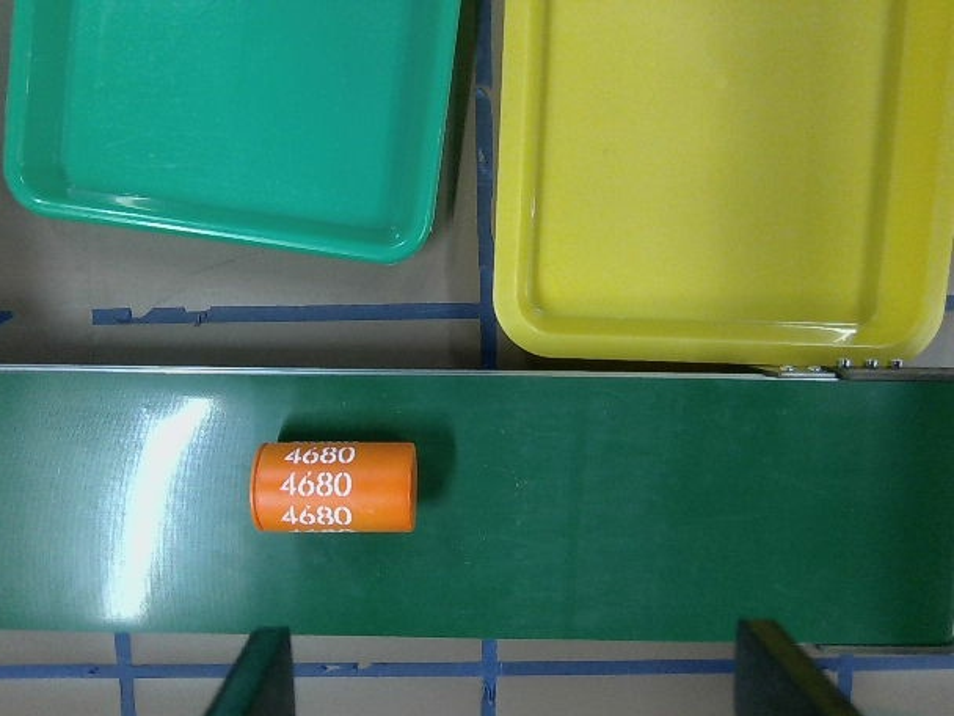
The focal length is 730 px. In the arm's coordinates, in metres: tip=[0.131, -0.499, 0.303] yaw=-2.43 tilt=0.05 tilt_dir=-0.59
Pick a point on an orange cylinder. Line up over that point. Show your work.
Orange cylinder: at (306, 485)
Going straight down, the gripper lands at: (484, 455)
Offset right in the image ≈ -0.090 m
Offset up in the image ≈ -0.007 m
Image right, in the arm's axes = (cos(yaw), sin(yaw)) = (cos(-2.43), sin(-2.43)) = (-0.757, -0.653)
Image up, in the arm's axes = (-sin(yaw), cos(yaw)) = (0.653, -0.757)
Move = offset right · image right + offset up · image up = -0.090 · (-0.757, -0.653) + (-0.007) · (0.653, -0.757) = (0.064, 0.064) m
Goal = tip + move = (0.131, -0.499) + (0.064, 0.064) = (0.195, -0.435) m
Length of the move = √(0.064² + 0.064²) = 0.091 m
Lined up already (within 0.02 m)? 0.091 ≥ 0.02, so no
